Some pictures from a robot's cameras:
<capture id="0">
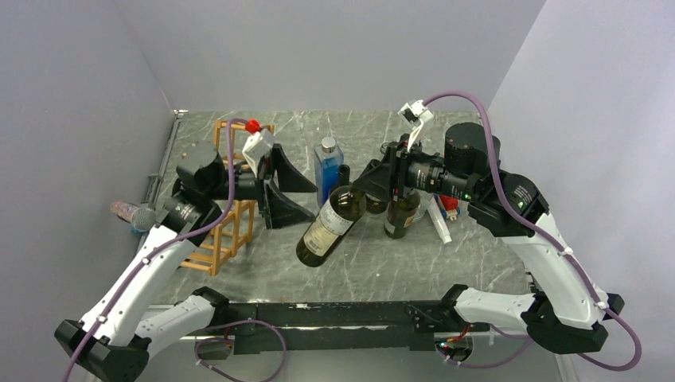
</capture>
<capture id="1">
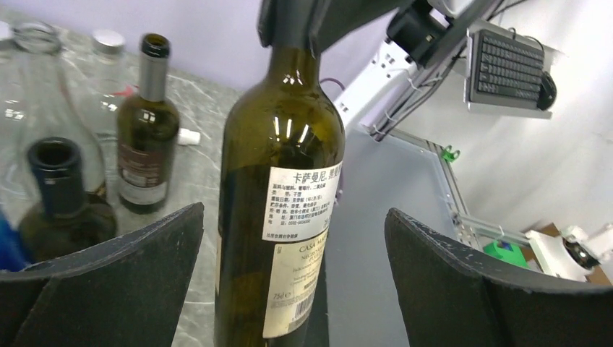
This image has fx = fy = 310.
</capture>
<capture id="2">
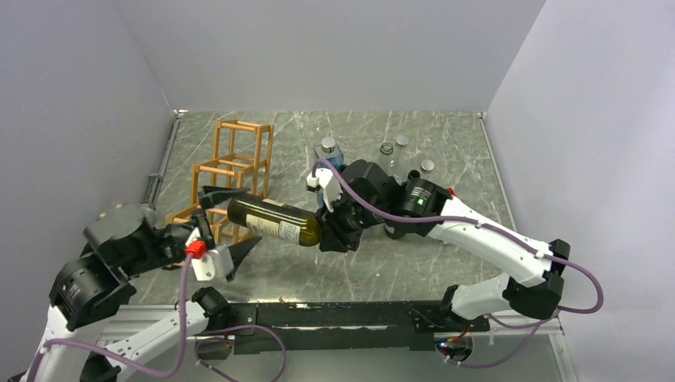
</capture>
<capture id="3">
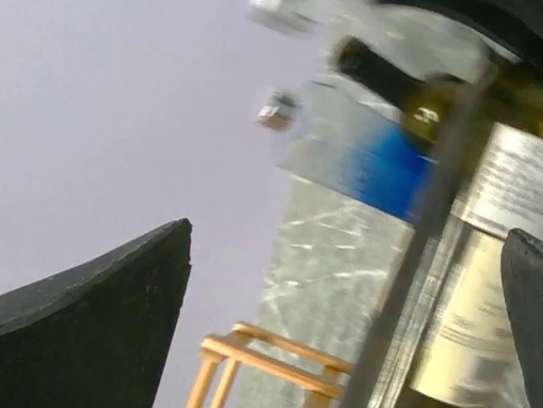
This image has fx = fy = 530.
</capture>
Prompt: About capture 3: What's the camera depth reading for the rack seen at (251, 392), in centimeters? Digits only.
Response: 82.6

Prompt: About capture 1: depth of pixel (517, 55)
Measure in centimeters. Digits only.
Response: 72.4

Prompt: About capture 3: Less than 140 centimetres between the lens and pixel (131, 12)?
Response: yes

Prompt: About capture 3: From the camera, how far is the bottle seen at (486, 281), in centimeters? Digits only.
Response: 22.0

